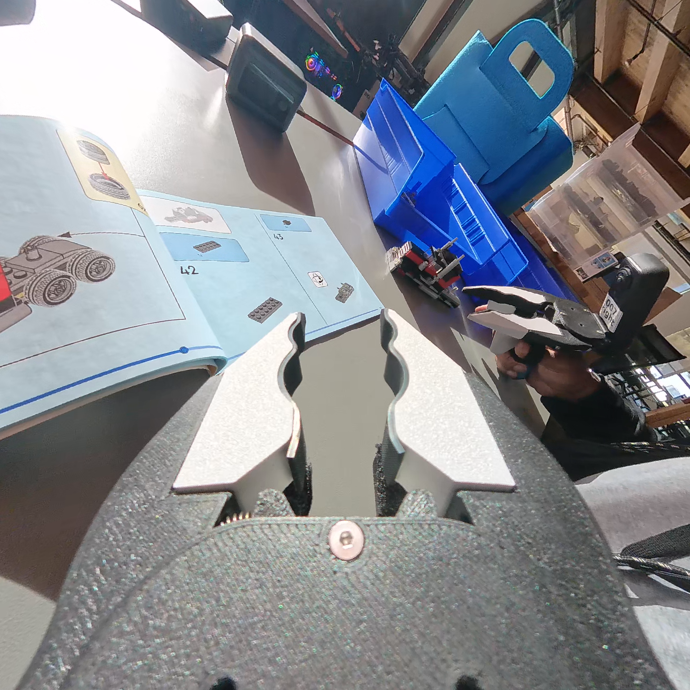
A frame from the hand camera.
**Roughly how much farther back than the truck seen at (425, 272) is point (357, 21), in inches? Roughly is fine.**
Looks like 111 inches.

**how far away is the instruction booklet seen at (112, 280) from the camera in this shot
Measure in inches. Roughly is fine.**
Estimated at 4 inches.

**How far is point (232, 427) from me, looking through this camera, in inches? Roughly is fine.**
Roughly 3 inches.

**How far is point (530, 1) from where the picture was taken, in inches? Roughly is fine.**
166 inches from the camera.

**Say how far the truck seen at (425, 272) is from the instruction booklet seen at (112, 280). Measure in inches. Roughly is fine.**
Close to 13 inches.

